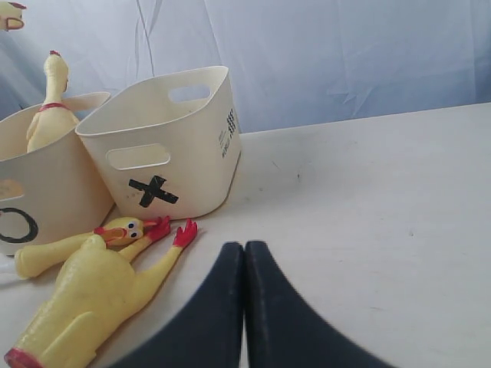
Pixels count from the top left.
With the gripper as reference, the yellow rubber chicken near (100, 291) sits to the left.
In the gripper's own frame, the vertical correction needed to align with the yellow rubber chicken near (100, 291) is 6 in down.
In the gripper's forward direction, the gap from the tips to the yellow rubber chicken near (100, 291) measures 7 in.
